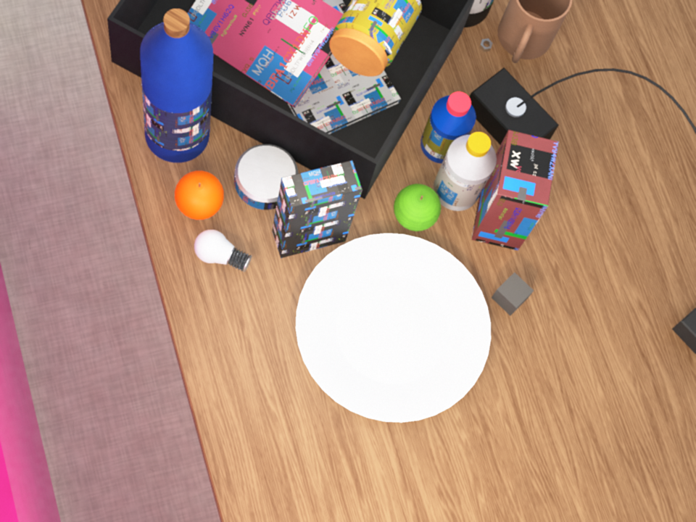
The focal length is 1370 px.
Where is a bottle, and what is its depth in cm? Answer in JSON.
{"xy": [446, 125], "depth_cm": 180.7}
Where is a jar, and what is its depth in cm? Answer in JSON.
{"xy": [373, 33], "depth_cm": 176.9}
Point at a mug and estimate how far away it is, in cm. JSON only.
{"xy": [530, 30], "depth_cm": 187.8}
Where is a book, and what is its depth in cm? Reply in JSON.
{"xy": [270, 40], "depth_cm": 187.4}
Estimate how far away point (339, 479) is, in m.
1.74
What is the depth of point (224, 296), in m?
1.80
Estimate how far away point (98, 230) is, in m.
2.45
